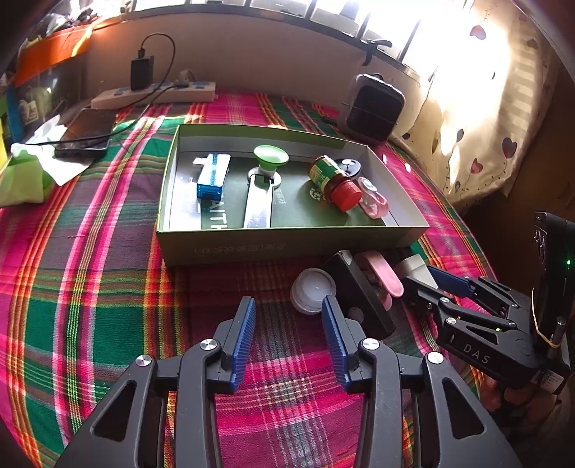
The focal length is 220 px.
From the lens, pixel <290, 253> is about 16 centimeters away.
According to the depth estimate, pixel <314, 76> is 43 centimeters from the camera.
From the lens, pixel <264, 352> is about 12 centimeters away.
